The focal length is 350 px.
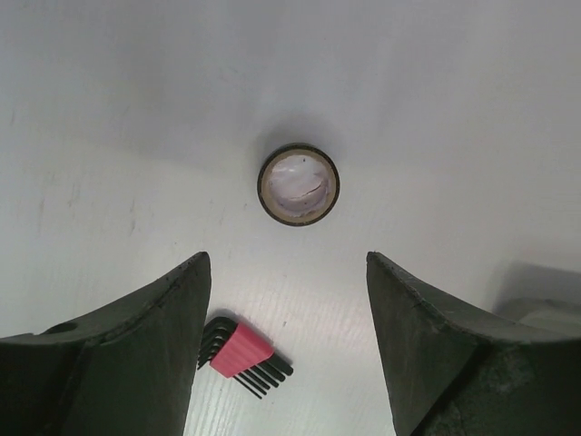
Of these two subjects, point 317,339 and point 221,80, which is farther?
point 317,339

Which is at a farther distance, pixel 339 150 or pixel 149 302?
pixel 339 150

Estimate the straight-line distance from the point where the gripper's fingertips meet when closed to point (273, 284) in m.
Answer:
0.065

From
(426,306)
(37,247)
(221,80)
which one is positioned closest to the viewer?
(426,306)

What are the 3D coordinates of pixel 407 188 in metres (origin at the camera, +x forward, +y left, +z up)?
(0.196, -0.063, 0.017)

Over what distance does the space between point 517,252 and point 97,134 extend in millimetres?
245

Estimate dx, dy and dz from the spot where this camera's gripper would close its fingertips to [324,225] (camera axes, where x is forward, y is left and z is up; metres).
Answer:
(0.051, -0.020, 0.015)

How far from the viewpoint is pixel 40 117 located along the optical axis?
17.8cm

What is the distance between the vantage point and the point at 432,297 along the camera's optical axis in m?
0.095

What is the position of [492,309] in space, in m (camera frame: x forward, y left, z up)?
(0.220, -0.125, -0.057)

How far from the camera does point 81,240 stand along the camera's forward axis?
197mm

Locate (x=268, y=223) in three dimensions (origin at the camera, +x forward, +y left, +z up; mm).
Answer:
(199, 14, -3)

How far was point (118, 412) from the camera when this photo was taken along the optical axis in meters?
0.072

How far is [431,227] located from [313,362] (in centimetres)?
11.3

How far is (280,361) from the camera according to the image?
0.729ft

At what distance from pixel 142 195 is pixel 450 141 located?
16.9 cm

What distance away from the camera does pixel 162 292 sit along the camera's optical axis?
10.0 cm

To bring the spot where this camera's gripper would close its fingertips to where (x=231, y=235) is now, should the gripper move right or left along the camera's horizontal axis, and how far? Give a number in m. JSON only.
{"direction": "left", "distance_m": 0.032}

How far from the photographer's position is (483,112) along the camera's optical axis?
0.185 meters

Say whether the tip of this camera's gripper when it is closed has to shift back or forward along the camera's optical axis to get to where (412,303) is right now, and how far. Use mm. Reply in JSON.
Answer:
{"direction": "back", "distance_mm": 55}

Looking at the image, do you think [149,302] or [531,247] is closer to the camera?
[149,302]

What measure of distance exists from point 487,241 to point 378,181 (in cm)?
7.7

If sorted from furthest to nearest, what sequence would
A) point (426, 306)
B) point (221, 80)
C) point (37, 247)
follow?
point (37, 247) > point (221, 80) > point (426, 306)

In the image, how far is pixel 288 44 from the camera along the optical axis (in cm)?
17.2

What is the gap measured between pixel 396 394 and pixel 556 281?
16.9 cm

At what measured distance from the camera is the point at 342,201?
196mm

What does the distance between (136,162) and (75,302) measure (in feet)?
0.312
